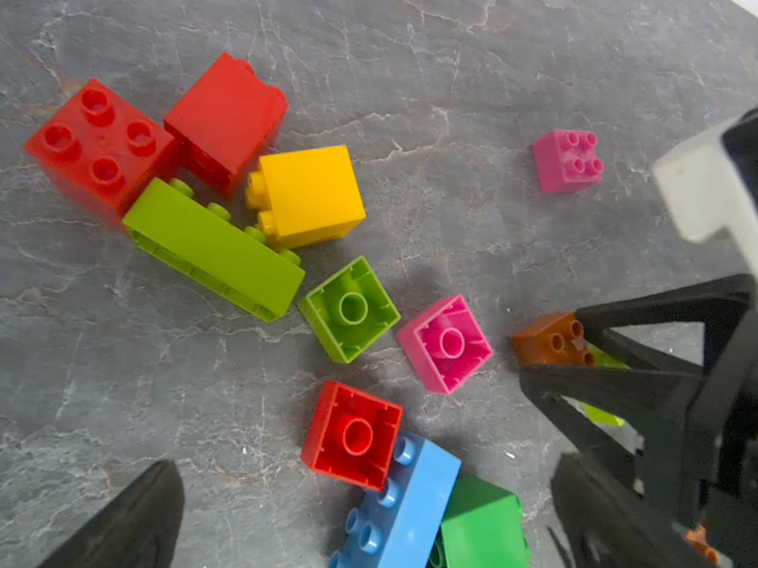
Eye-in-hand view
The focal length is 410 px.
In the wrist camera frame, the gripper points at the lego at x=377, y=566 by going down.
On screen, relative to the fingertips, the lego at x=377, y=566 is lower.
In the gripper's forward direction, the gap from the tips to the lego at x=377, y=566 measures 23 millimeters.
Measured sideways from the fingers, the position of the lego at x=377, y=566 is 5 millimeters to the right.
